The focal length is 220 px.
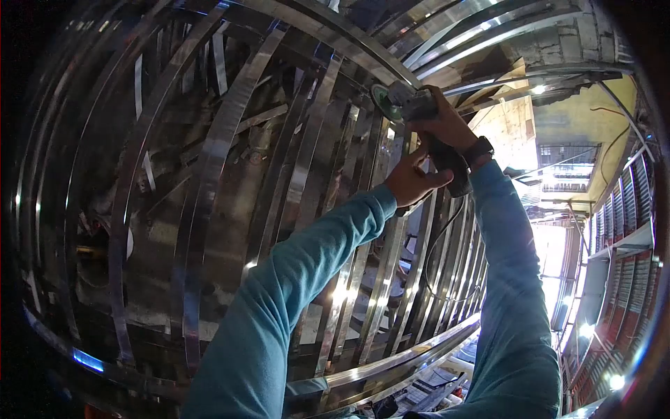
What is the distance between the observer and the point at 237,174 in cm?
103.5

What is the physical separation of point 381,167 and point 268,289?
1.254 feet

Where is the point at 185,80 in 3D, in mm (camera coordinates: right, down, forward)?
(-791, -668, 737)

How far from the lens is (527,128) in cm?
161.4

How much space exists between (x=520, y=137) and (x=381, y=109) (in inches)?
101.11

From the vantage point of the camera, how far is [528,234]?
239 mm

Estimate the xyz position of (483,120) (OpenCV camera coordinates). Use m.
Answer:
(1.348, -0.850, 1.550)

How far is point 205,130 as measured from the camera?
2.950 feet

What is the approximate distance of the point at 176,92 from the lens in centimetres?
73.8

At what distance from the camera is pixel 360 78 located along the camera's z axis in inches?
18.22

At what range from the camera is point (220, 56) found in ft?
2.313

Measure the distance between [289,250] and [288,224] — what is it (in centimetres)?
6.8

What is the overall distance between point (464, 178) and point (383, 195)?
181mm

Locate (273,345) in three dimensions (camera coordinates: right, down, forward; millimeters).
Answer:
(-66, 135, 178)

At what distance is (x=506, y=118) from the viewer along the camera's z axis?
1.492 metres

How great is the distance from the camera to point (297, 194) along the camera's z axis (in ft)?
1.075
